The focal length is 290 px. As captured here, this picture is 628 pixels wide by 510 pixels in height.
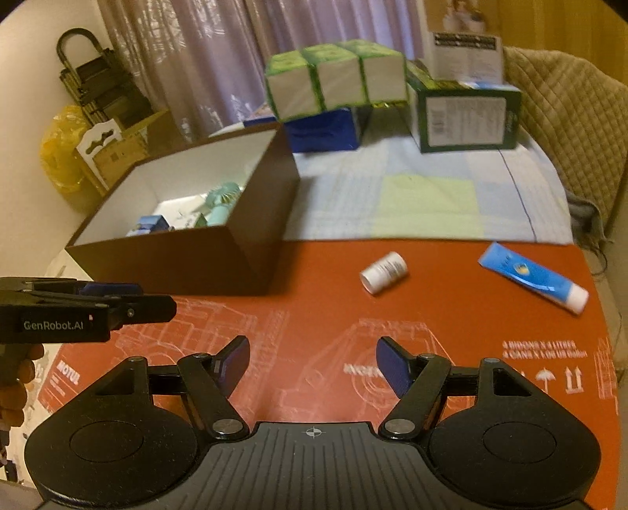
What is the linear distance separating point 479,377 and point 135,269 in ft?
1.345

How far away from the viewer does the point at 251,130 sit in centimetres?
43.2

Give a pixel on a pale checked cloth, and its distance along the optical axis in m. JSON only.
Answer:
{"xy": [424, 195], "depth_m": 0.401}

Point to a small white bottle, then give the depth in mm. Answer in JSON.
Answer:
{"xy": [384, 272], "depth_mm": 305}

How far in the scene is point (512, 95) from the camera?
35.2 centimetres

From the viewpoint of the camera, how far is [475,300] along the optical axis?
0.281 meters

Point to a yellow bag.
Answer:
(63, 156)

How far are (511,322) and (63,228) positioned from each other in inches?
78.65

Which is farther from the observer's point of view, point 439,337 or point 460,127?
point 460,127

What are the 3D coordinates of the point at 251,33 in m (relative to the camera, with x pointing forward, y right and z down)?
(1.148, -0.328, -1.241)

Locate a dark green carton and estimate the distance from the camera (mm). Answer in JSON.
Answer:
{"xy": [466, 118], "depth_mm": 407}

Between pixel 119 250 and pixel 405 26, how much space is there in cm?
151.4

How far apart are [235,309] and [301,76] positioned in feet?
1.272

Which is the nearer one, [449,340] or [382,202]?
[449,340]

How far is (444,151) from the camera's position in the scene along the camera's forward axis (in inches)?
18.33

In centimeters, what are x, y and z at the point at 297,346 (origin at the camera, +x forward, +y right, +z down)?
(29.8, -1.6, 8.0)

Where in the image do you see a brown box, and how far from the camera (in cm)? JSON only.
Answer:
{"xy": [188, 255], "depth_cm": 31.0}

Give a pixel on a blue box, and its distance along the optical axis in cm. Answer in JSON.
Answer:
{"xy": [325, 130], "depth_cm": 51.0}

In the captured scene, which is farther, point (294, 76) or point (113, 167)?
point (113, 167)

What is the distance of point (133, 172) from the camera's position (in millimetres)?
504

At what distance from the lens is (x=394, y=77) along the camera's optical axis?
42.7cm

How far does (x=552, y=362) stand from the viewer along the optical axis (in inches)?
8.17

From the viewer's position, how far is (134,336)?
0.354 meters
